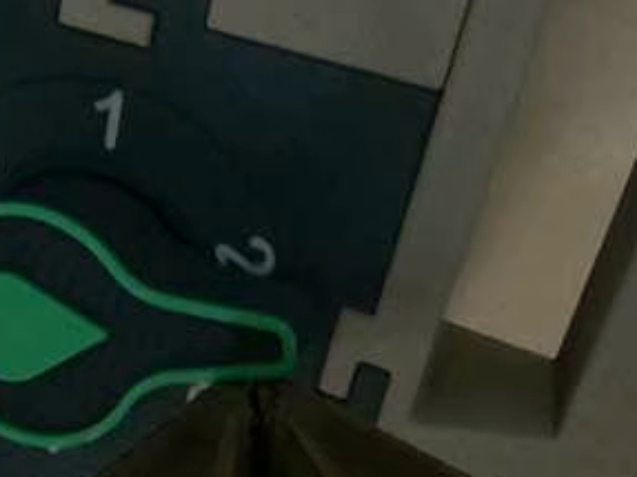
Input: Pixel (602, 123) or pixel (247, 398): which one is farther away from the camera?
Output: pixel (602, 123)
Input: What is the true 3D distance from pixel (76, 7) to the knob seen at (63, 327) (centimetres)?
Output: 5.2 cm
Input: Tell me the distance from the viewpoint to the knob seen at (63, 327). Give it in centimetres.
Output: 14.4 cm
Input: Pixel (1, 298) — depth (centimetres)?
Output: 14.5 cm
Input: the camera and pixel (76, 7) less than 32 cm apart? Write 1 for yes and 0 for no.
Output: 1
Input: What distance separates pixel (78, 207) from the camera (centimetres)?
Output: 14.3 cm
